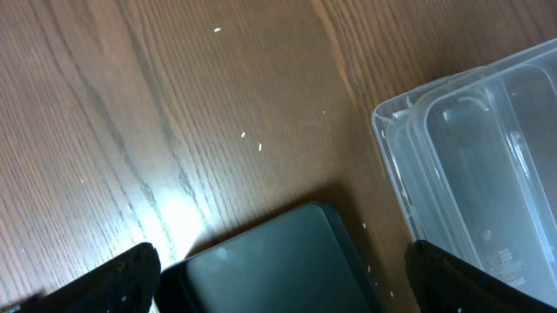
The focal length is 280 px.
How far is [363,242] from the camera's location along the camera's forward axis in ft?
0.970

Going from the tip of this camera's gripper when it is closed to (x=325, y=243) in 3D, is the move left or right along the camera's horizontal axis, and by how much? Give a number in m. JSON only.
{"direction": "right", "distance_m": 0.047}

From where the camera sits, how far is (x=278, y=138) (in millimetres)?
294

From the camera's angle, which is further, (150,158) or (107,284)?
(150,158)

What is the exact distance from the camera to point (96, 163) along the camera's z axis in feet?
0.965

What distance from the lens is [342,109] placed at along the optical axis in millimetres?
294

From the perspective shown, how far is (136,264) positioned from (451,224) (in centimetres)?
30.3

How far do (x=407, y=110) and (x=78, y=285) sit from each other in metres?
0.298

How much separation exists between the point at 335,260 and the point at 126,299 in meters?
0.245

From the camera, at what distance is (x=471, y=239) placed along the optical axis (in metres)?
0.289

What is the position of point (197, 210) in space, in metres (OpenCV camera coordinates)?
(-0.086, 0.056, 0.295)

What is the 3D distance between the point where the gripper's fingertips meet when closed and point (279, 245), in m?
0.207

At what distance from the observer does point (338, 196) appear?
0.295 m

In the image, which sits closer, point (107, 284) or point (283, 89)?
point (107, 284)

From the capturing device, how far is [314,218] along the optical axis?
29.3cm

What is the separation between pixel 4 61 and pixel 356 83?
366 millimetres

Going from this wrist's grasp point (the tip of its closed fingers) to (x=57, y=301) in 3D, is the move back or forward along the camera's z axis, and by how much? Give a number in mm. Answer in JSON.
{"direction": "back", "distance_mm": 35}

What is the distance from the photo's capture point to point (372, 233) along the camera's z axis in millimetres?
296

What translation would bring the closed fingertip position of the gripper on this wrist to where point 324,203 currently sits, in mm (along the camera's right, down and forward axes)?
(46, 14, 199)

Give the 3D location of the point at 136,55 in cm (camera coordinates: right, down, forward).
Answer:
(-15.0, -10.6, 29.2)

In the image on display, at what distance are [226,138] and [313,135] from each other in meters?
0.090

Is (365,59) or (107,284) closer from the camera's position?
(107,284)

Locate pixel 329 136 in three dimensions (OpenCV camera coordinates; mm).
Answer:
(51, -21, 295)

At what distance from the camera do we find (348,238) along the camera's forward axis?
11.56 inches

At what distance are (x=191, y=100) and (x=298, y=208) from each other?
158 mm
